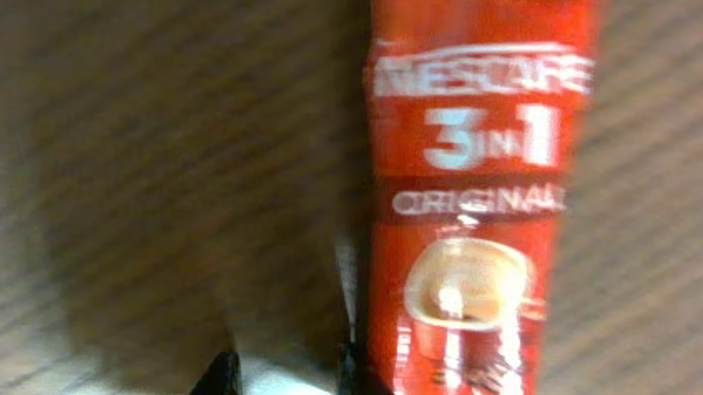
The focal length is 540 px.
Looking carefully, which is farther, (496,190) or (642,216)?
(642,216)

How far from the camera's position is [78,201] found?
0.081 m

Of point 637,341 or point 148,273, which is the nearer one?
point 148,273

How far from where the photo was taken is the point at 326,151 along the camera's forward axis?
87mm

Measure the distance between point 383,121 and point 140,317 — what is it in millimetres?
52

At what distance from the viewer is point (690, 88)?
0.315ft

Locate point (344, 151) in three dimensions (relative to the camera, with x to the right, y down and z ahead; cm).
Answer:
(-0.1, -0.7, 8.8)

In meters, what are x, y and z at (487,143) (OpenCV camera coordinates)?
(0.018, -0.007, 0.078)

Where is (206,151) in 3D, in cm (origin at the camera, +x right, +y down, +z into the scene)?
(-2.3, -0.7, 8.4)

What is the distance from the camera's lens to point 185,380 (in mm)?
93

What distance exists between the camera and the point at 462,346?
8.4cm

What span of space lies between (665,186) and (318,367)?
68 millimetres

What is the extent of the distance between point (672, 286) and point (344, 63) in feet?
0.239

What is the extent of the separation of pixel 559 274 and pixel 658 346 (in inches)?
1.05

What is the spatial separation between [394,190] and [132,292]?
0.047 meters

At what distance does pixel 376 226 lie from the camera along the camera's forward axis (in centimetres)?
8.4

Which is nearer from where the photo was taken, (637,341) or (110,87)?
(110,87)

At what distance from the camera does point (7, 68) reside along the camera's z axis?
0.074m

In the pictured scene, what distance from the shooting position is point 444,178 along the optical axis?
0.078 m

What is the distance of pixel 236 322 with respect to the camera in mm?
92
